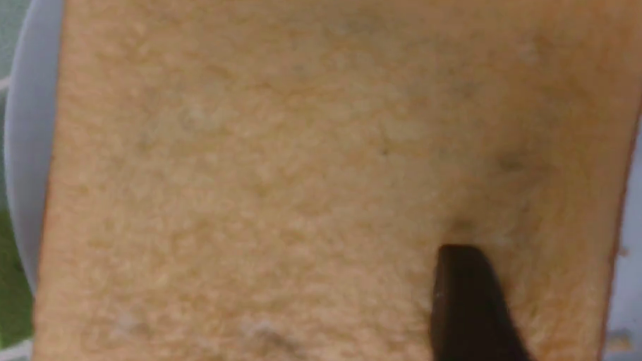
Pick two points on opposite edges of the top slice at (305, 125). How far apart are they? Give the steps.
Actual size ≈ 10.2 cm
Opposite edges: (56, 125), (637, 125)
Size in pixels = 637 - 56 = 581 px
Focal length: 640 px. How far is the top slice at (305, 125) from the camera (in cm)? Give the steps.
Distance = focal length * actual size / size in pixels = 640 * 10.2 / 581 = 11.2 cm
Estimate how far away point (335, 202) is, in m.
0.11
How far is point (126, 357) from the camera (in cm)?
11.9
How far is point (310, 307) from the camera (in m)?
0.11
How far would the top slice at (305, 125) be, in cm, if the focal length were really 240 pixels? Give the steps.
Distance = focal length * actual size / size in pixels = 240 * 10.2 / 581 = 4.2 cm
